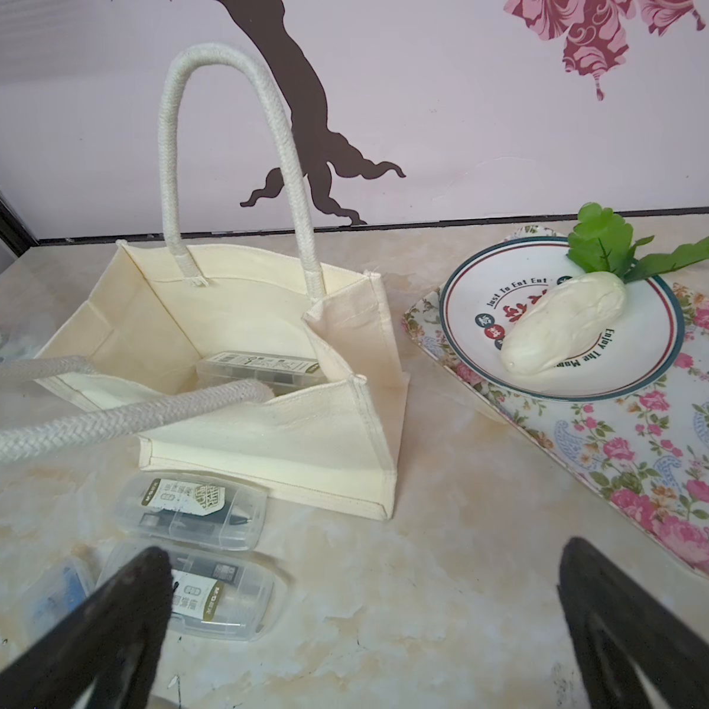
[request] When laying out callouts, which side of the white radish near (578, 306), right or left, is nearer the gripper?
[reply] Left
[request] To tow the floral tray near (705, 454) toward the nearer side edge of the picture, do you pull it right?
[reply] Yes
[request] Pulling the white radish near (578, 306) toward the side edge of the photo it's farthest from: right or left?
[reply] Left
